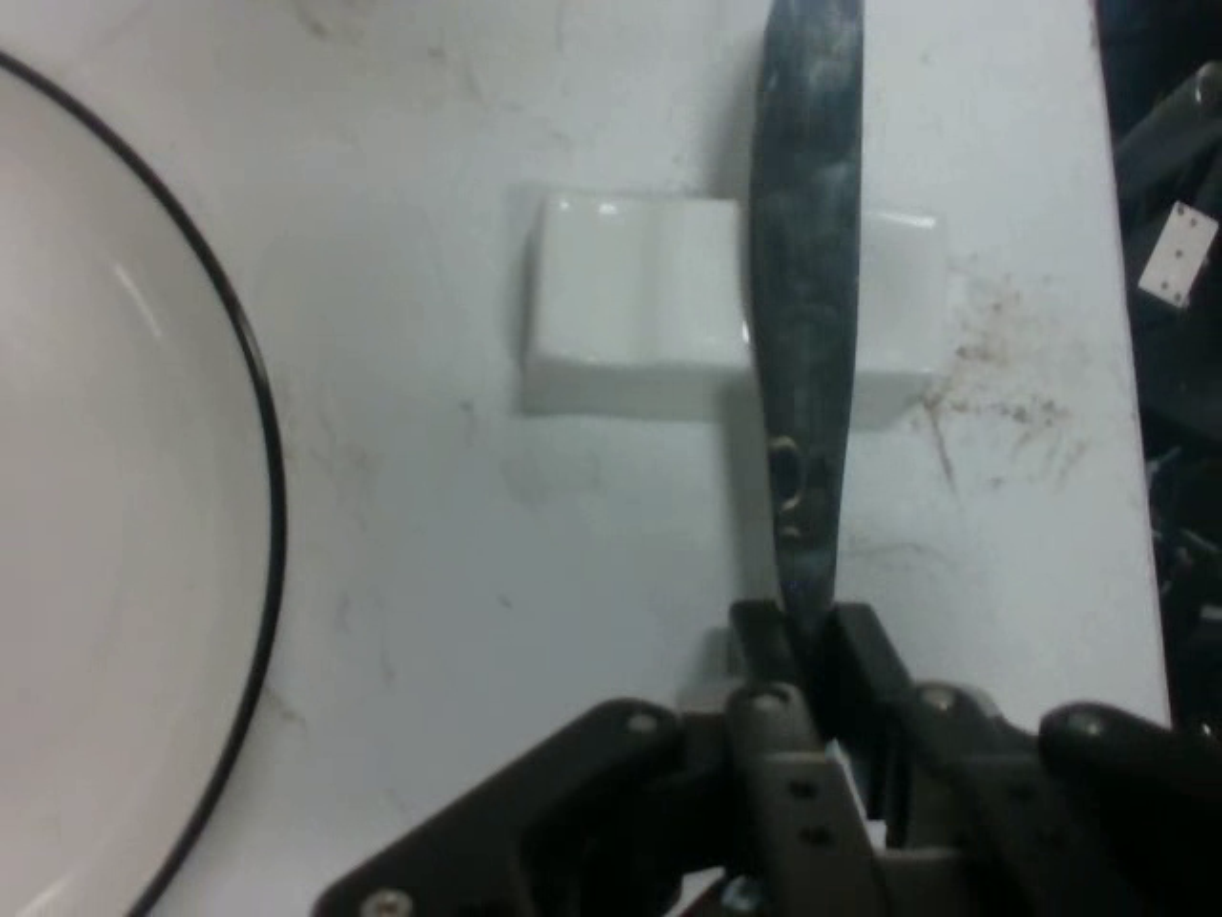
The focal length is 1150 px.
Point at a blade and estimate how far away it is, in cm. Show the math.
Location: (808, 104)
Edges: (753, 309), (856, 311)
Size in pixels = sqrt((856 - 753)^2 + (311 - 309)^2) = 103 px
Real size: about 1.6 cm
Depth = focal length * real size / size in pixels = 1150 * 1.6 / 103 = 17.9 cm
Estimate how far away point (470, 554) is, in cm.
20.4
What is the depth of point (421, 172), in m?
0.213
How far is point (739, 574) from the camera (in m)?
0.205
